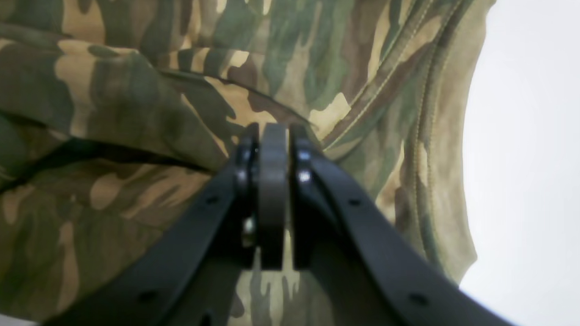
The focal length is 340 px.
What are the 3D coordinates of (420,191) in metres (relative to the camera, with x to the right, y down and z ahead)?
(0.061, 0.014, 0.159)

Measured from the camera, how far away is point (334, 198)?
8.3 cm

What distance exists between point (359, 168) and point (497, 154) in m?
0.080

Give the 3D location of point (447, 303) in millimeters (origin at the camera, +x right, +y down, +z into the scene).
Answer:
(27, 24, 56)

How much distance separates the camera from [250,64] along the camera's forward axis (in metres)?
0.165

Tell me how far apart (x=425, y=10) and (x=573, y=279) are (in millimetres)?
162

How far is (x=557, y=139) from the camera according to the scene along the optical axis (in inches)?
7.15

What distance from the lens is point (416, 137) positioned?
0.161m

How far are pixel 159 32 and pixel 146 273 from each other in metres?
0.143

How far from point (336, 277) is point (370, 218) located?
17 millimetres

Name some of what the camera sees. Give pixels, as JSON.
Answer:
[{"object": "t-shirt", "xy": [73, 110]}]

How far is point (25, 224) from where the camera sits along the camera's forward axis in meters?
0.160

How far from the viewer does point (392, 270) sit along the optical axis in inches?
2.46

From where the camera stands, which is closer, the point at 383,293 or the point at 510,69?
the point at 383,293

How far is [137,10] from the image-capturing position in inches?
6.73

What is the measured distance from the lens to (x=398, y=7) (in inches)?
6.58
